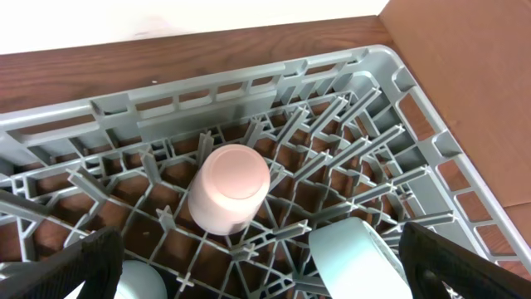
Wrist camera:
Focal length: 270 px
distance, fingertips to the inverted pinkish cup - 12cm
